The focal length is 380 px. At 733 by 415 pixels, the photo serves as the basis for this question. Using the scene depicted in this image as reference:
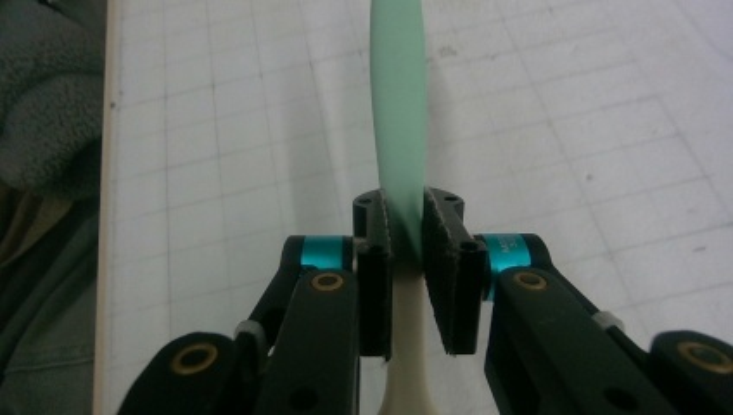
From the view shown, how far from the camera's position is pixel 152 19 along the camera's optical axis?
19.7 cm

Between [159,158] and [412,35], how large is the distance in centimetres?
12.7

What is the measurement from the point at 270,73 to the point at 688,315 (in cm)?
19.3

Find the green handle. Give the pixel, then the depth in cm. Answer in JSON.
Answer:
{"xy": [398, 104], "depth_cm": 9.8}

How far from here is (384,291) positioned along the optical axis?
7.5 centimetres

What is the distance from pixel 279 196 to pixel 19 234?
21.3 centimetres

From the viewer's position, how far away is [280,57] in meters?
0.181

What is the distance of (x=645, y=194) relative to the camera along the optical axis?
0.145 m

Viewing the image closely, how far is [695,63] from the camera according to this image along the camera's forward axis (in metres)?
0.163

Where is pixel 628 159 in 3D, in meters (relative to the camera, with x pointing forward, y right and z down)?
(0.150, 0.105, -0.019)

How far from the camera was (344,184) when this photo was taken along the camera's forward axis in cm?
15.6

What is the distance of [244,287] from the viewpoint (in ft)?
0.472

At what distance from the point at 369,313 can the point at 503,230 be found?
8.6 centimetres

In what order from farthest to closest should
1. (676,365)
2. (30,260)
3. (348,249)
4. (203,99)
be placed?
(30,260) > (203,99) > (348,249) > (676,365)

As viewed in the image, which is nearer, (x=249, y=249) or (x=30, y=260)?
(x=249, y=249)

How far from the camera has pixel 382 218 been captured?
0.089 metres

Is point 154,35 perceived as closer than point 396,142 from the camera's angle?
No

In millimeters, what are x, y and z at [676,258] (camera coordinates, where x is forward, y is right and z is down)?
(136, 113, 19)
